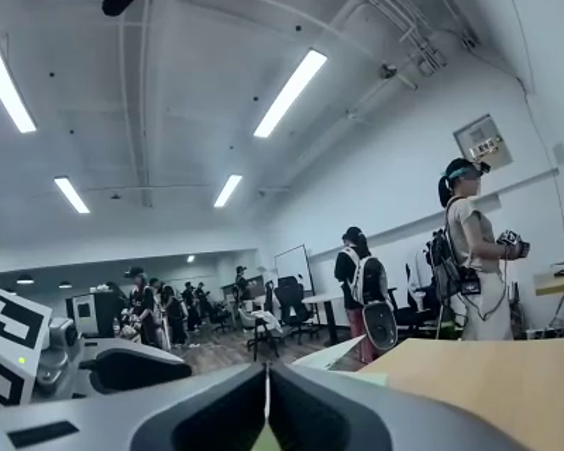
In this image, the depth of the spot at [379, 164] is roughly 2.892 m.
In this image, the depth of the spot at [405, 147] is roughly 2.556 m.
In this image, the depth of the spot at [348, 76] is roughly 2.476 m.
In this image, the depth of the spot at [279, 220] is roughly 5.104 m.
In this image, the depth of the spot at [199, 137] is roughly 3.252 m.
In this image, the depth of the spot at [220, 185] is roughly 4.763 m.
